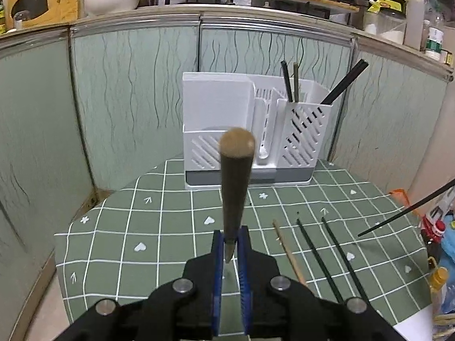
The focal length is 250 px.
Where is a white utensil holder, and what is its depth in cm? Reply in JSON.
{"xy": [288, 132], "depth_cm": 38.5}
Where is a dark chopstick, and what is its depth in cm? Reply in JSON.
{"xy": [324, 269], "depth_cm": 29.4}
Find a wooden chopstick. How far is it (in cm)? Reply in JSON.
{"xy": [275, 224], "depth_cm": 36.2}
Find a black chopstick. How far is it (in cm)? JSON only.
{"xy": [362, 65], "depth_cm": 31.5}
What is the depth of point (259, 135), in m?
0.383
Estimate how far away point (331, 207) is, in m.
0.406
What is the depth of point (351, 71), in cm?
32.8
